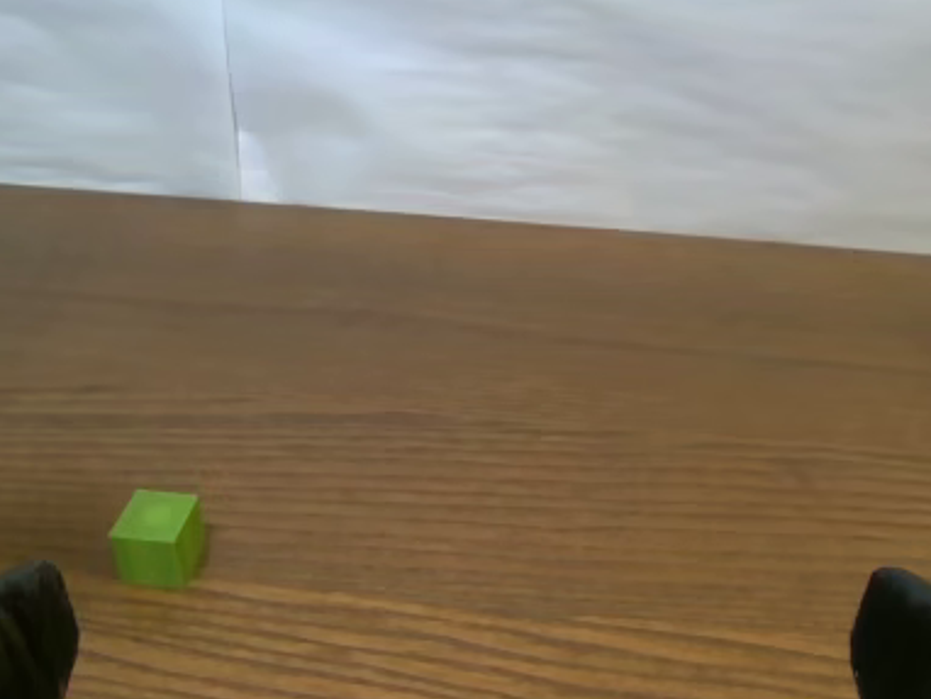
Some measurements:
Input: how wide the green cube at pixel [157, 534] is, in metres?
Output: 0.034 metres
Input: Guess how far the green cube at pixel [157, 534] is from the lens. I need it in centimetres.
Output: 30.2 centimetres
